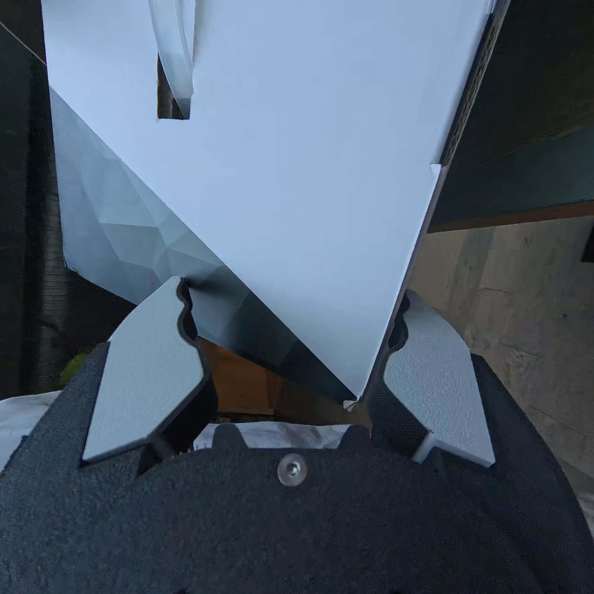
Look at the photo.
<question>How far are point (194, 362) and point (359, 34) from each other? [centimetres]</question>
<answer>10.9 centimetres</answer>
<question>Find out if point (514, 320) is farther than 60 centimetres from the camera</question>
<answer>yep</answer>
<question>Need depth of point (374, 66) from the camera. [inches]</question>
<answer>2.9 inches</answer>
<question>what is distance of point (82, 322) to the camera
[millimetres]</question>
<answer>2470 millimetres</answer>
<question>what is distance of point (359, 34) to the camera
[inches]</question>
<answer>2.9 inches</answer>
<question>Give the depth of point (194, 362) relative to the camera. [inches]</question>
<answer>3.0 inches</answer>
